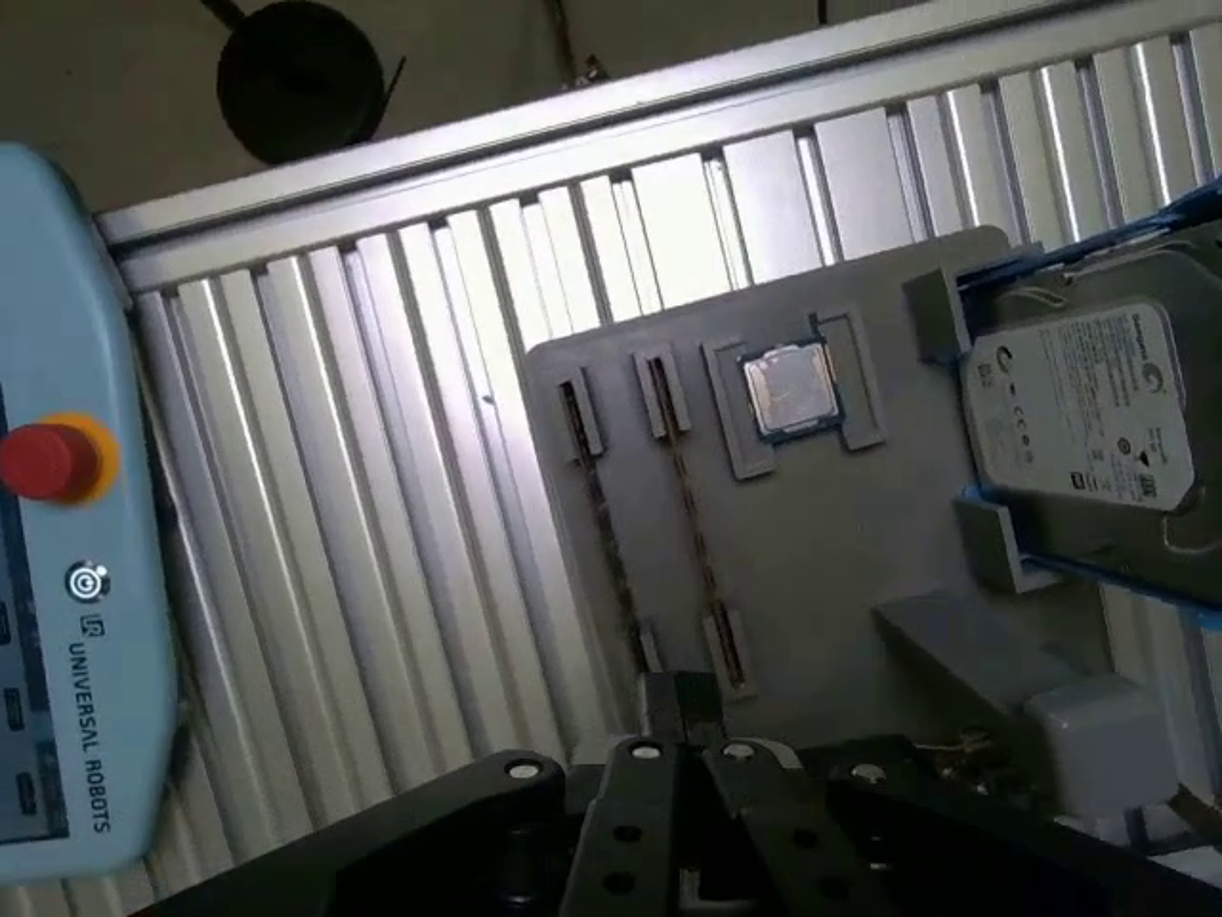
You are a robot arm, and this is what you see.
Vertical direction of the small square chip from the grey parts tray near (829,524) in the frame: up
In order to be centred horizontally, the grey parts tray near (829,524) would have to be shifted to the left.
